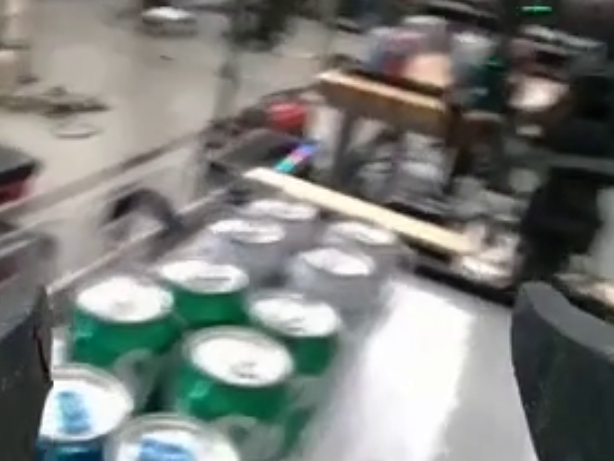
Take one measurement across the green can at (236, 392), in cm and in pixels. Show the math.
Real size: about 6.1 cm
Opposite edges: (172, 385), (285, 399)
Size in pixels = sqrt((285 - 172)^2 + (399 - 385)^2) = 114 px
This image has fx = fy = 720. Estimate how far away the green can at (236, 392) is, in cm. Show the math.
Depth = focal length * real size / size in pixels = 720 * 6.1 / 114 = 38.5 cm
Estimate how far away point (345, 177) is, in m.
2.034
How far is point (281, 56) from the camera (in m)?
4.867
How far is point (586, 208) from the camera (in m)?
0.730
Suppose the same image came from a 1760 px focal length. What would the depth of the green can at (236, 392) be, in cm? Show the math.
Depth = focal length * real size / size in pixels = 1760 * 6.1 / 114 = 94.2 cm
